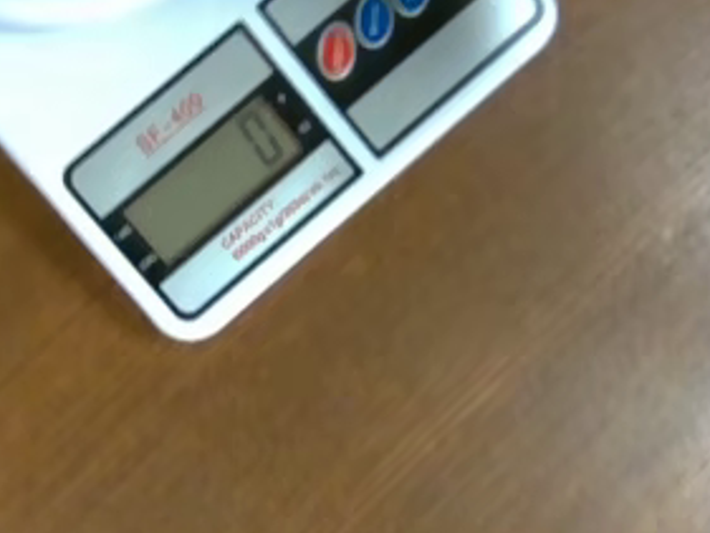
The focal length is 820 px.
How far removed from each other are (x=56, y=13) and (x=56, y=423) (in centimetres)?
11.7

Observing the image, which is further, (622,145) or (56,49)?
(622,145)

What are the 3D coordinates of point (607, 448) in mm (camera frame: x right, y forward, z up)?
(76, 270, -57)

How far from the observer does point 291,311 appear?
252 mm

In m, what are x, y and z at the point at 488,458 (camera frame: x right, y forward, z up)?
(0.040, 0.261, -0.059)

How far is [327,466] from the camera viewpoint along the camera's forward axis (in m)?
0.249

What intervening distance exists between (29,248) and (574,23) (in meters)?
0.185

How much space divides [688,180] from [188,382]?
170 millimetres

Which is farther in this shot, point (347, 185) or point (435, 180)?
point (435, 180)

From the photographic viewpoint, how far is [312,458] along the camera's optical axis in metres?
0.249

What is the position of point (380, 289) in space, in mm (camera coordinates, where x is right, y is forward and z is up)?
(7, 259, -7)

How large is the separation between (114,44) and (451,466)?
159 millimetres

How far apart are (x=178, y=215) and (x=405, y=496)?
11.0 cm

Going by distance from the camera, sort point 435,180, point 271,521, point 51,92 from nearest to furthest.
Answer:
point 51,92, point 271,521, point 435,180

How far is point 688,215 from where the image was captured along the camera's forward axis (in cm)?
28.4

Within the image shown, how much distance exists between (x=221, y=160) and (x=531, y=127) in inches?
4.00

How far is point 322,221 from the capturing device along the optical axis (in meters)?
0.241

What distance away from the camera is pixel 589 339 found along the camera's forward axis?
272 millimetres

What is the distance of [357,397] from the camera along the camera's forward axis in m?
0.254

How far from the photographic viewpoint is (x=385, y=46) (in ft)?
0.814

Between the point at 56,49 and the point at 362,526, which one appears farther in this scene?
the point at 362,526

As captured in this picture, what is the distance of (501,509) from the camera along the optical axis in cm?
26.0

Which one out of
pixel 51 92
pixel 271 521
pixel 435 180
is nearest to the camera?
pixel 51 92
